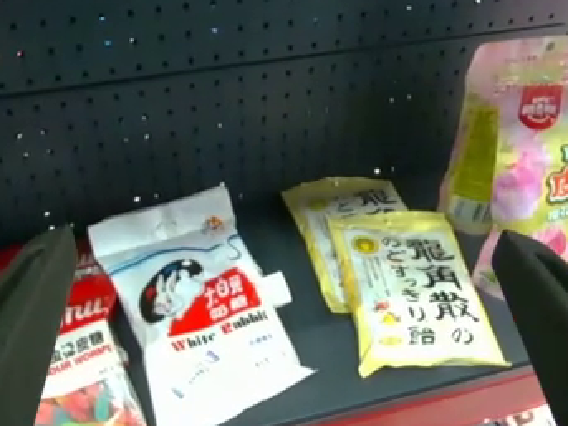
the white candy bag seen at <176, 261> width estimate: 124 millimetres
